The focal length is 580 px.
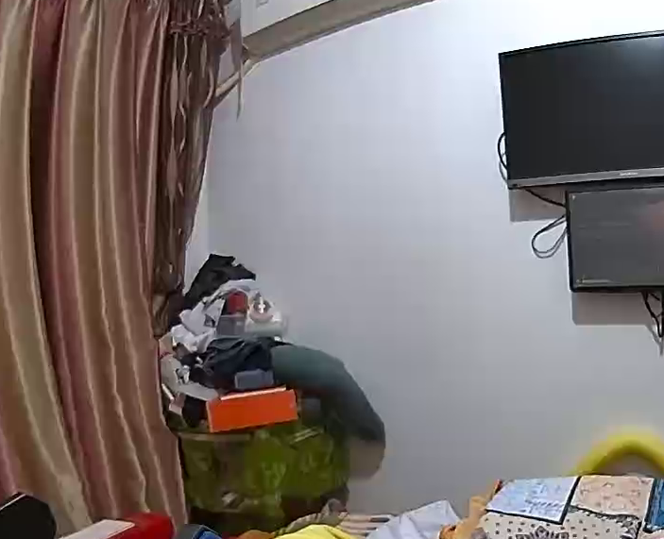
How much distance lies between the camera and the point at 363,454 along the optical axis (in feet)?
6.547

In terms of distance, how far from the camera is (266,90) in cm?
231.2

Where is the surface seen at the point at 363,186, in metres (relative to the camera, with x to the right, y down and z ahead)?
(0.101, -0.288, 2.013)

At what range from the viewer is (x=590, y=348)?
1.535 metres

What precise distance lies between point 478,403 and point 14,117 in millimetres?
1818

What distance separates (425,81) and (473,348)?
90.1cm

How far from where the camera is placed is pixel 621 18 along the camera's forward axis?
1484 millimetres

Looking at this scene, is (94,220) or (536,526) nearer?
(536,526)

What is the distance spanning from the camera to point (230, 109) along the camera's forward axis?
2.431 metres

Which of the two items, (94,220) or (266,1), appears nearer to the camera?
(94,220)

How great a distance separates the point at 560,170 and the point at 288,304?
3.645 feet

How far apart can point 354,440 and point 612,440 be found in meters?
0.913

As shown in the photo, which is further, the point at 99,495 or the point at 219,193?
the point at 219,193

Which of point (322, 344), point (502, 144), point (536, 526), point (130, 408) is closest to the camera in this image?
point (536, 526)

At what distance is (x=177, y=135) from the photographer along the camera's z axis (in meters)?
2.261

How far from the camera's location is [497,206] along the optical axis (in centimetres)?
171.6

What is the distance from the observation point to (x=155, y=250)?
2230 mm

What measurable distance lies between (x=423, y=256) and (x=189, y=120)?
1.156 meters

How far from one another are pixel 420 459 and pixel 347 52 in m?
1.484

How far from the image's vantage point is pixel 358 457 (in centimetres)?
200.8

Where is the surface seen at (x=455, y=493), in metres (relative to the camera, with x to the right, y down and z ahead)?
(0.393, 0.733, 1.783)

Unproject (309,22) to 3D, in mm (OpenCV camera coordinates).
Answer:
(-127, -951, 2110)

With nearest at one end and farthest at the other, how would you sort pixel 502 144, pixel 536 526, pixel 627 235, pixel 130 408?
pixel 536 526 < pixel 627 235 < pixel 502 144 < pixel 130 408
